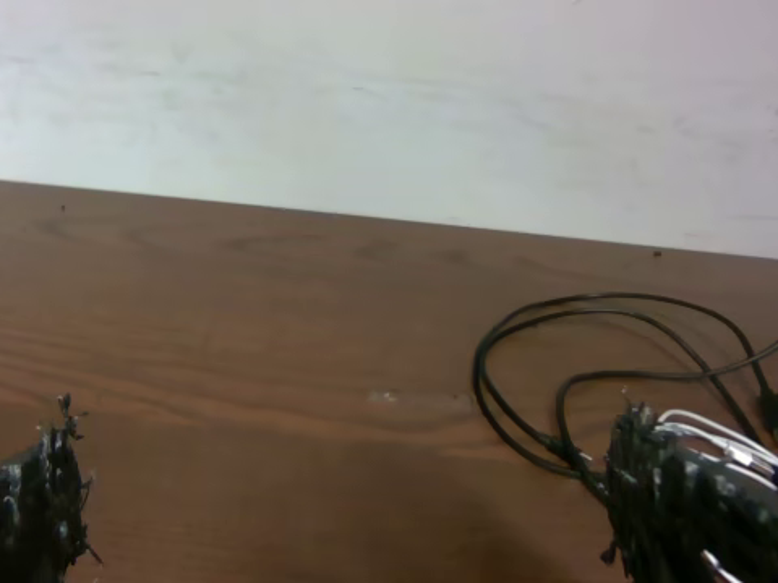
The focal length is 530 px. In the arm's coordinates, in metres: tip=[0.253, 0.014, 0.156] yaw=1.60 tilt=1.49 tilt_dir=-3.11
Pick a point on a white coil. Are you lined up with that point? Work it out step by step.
White coil: at (748, 446)
Going straight down, the gripper lands: below the image
Gap right in the image: about 0.274 m
Gap up in the image: about 0.180 m
Image right, in the arm's axes = (cos(yaw), sin(yaw)) = (cos(1.60), sin(1.60)) = (-0.029, 1.000)
Image up, in the arm's axes = (-sin(yaw), cos(yaw)) = (-1.000, -0.029)
Move = gap right * image right + gap up * image up = 0.274 * (-0.029, 1.000) + 0.180 * (-1.000, -0.029) = (-0.188, 0.269) m
Target = tip + move = (0.253, 0.014) + (-0.188, 0.269) = (0.065, 0.283) m
Distance to move = sqrt((-0.188)^2 + 0.269^2) = 0.328 m
Lined up (within 0.02 m)? 0.328 >= 0.02, so no
